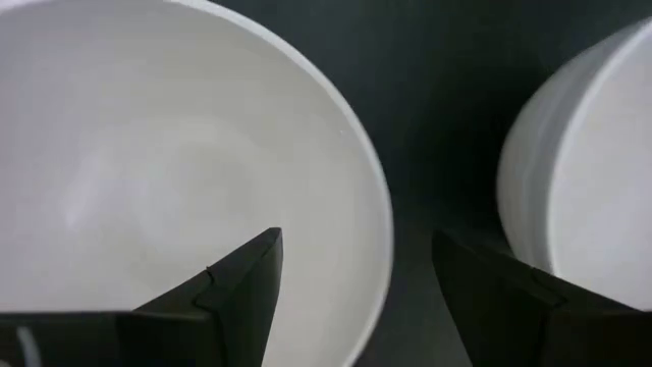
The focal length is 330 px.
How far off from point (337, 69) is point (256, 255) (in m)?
0.133

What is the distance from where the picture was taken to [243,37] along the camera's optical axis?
0.176 m

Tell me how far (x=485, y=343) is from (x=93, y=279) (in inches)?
8.57

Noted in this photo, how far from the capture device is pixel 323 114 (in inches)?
7.05

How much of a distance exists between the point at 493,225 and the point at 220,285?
0.193m

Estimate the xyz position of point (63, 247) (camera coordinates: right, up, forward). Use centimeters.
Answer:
(-15.6, -3.6, 19.3)

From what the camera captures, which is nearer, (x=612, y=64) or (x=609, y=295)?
(x=612, y=64)

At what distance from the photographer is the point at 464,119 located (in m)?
0.198

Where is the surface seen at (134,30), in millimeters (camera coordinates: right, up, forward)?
(-102, 82, 172)

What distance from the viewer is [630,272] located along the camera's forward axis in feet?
0.552

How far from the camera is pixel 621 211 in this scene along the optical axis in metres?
0.178

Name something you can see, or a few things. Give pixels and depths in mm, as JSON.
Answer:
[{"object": "bowl", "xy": [153, 153], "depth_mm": 185}]

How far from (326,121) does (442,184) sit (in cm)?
8.2

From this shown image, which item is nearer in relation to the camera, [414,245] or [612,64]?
[612,64]

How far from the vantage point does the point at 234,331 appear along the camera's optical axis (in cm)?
6.7

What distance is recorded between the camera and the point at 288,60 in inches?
7.02

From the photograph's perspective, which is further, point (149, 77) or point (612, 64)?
point (149, 77)

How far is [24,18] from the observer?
0.165 m
